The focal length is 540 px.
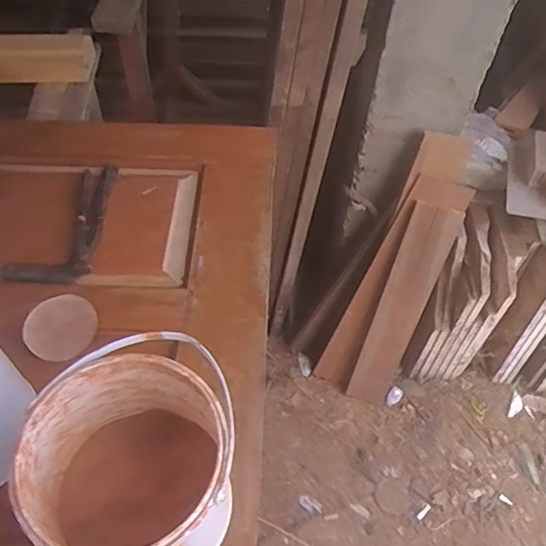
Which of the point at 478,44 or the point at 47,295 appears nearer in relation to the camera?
the point at 47,295

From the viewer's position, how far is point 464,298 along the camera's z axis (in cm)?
133.3

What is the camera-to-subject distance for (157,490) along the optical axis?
1.905ft

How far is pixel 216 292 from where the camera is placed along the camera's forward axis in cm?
79.0

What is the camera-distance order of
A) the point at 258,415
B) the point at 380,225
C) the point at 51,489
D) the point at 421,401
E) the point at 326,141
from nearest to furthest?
the point at 51,489
the point at 258,415
the point at 326,141
the point at 380,225
the point at 421,401

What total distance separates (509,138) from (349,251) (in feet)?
1.517

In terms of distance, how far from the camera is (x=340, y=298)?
1.460 m

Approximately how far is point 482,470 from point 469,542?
7.42 inches

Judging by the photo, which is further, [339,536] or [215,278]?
[339,536]

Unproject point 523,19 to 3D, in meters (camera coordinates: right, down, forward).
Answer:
(0.679, -0.688, 1.475)

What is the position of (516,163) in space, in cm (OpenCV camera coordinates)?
(55.2, -24.7, 123.1)

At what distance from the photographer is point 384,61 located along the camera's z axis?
1059 millimetres

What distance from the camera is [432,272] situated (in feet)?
4.316

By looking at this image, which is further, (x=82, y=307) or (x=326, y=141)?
(x=326, y=141)

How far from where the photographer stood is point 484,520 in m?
1.422

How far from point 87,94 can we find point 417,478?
1270 mm

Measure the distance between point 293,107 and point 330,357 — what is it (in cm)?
75.8

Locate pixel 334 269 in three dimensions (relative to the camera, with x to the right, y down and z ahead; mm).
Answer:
(165, -8, 1445)

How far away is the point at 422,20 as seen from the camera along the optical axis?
99.9 centimetres

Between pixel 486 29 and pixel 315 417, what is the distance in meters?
1.054

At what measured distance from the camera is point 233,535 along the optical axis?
0.602m

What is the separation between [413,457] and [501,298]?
0.529m

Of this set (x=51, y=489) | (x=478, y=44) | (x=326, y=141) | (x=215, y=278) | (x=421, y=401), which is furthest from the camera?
(x=421, y=401)
